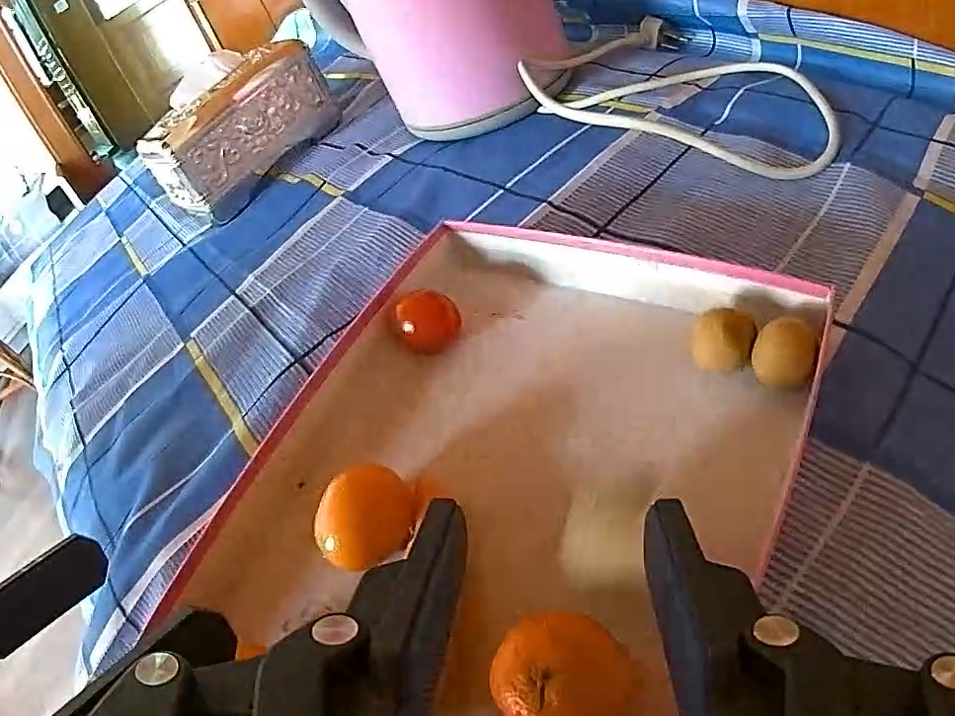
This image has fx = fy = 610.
Looking through the camera, the tray @ (569, 387) is about 24.5 cm away.
To fit around the tomato @ (427, 320), the fingers should spread 3.1 cm.
The distance between the camera and the tomato @ (427, 320) comes out to 26.3 cm.
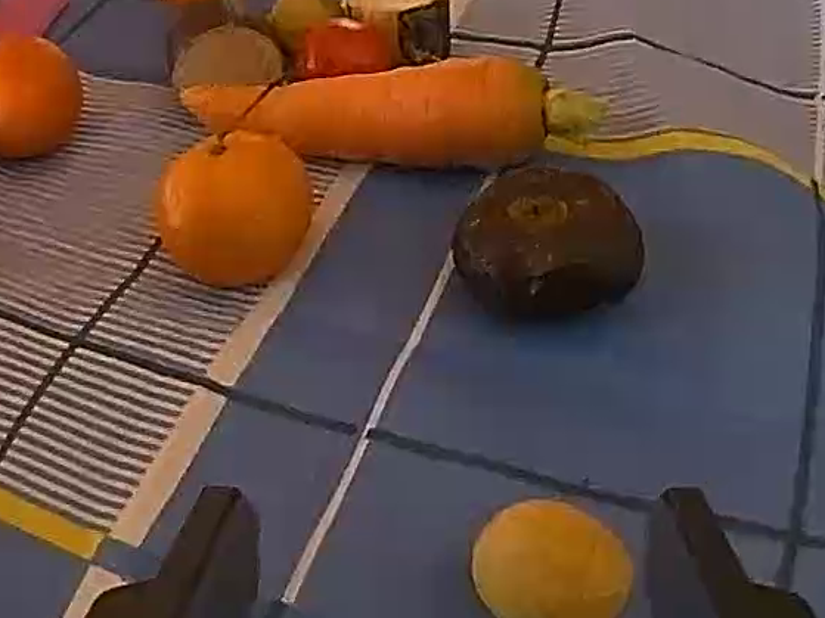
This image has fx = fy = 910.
Looking through the camera, the small round yellow-brown fruit @ (554, 570) is about 15.3 cm away.
To fit around the dark round fruit @ (545, 242), the fingers should spread 4.4 cm.
The distance between the camera and the red tomato @ (340, 43) comes out to 26.9 cm.
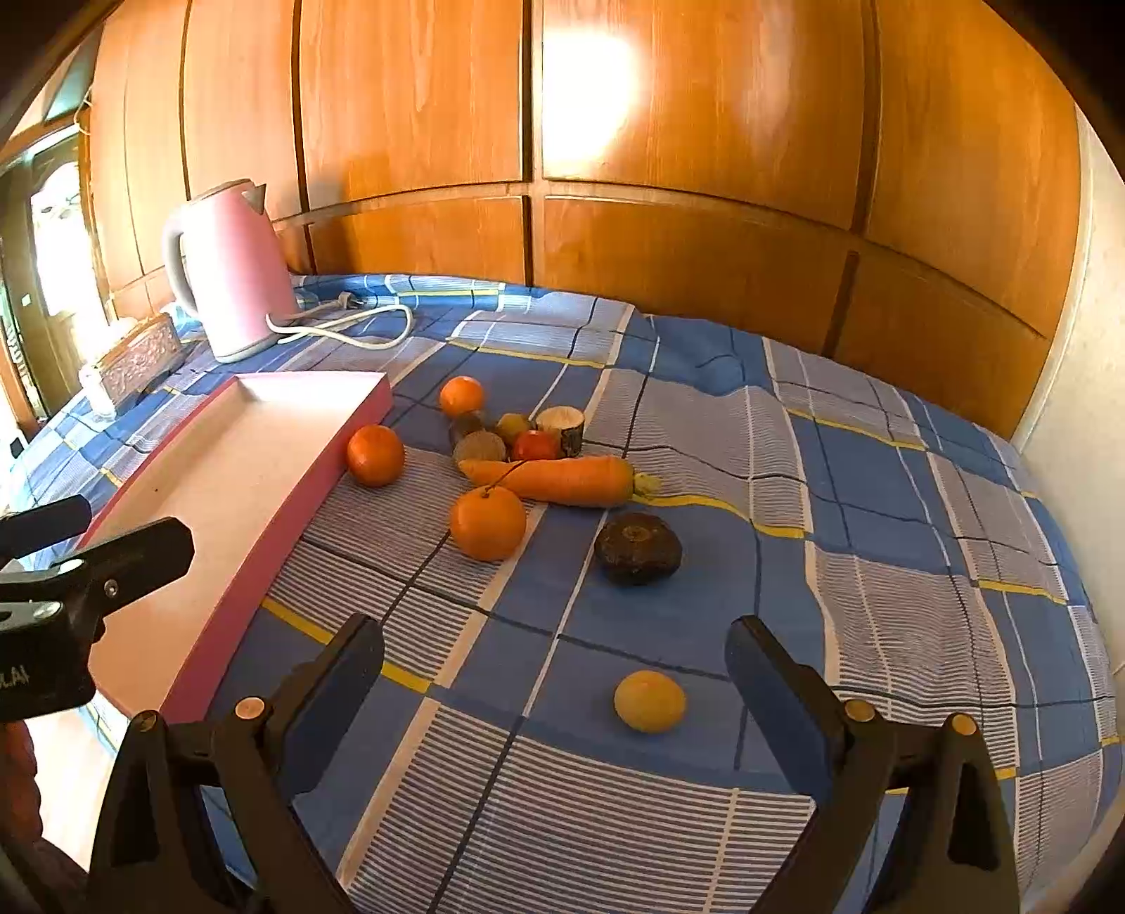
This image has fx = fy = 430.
Looking through the camera, the dark round fruit @ (638, 547) is about 21.1 cm away.
The distance between the camera and the tray @ (255, 458) comes out to 28.1 cm.
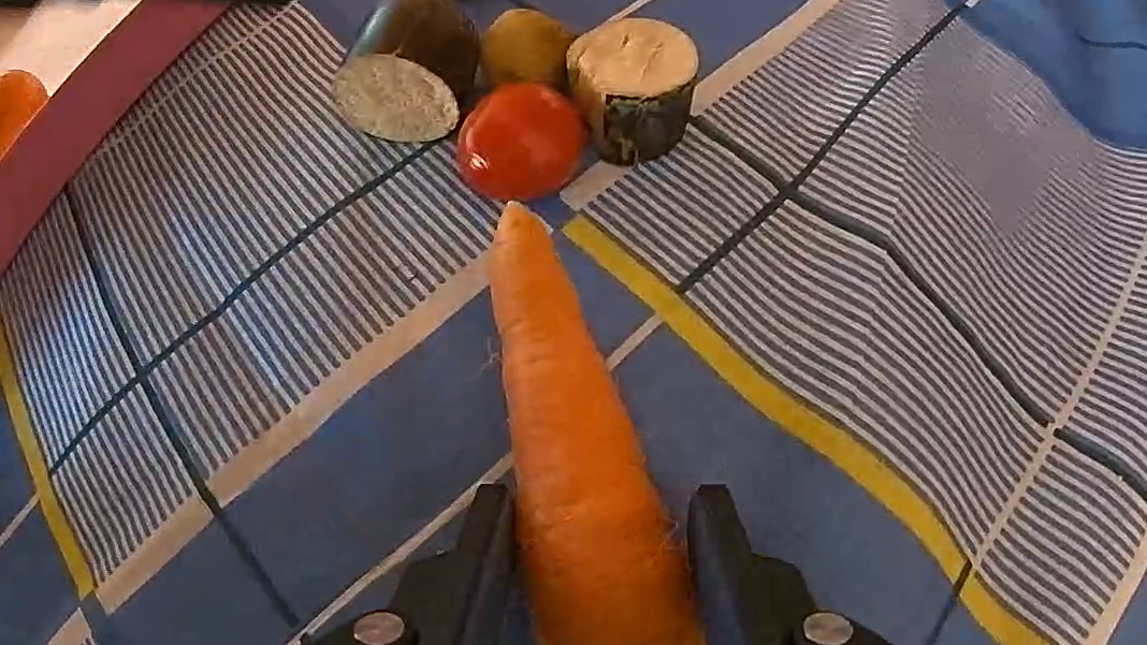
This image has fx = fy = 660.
Looking through the camera, the carrot @ (616, 631) is about 9.7 cm away.
The distance between the camera and the red tomato @ (521, 137) comes out to 15.0 cm.
